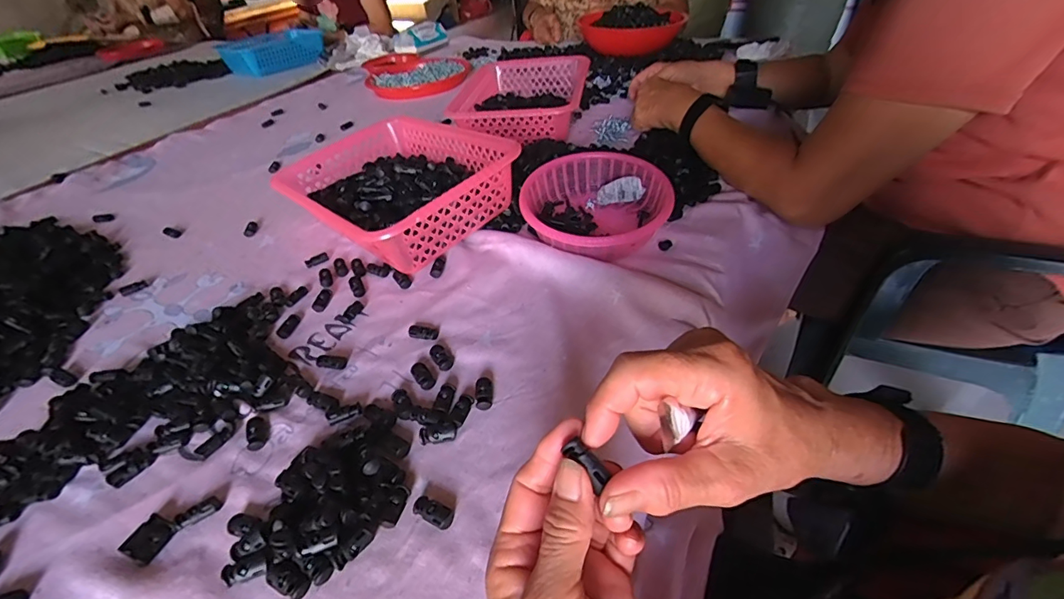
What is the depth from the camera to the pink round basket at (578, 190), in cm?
56.1
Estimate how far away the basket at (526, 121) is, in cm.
85.8
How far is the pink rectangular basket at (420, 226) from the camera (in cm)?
60.9
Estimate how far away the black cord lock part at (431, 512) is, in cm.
32.3
